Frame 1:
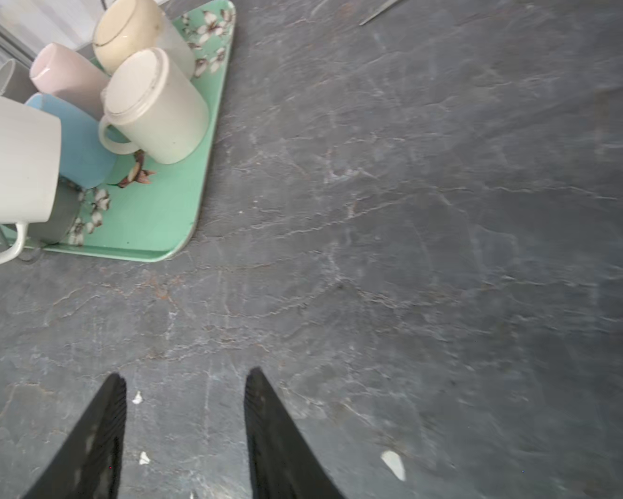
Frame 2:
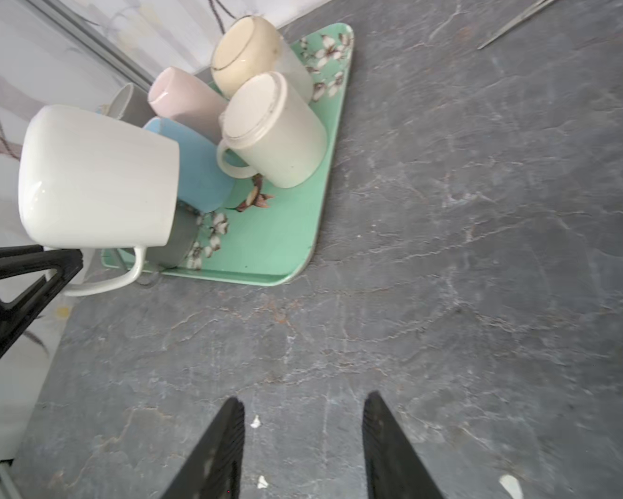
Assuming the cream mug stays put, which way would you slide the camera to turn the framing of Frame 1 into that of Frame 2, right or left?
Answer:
Left.
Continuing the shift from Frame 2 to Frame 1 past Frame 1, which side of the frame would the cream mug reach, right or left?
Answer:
Left.
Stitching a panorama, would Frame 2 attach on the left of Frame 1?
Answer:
Yes.
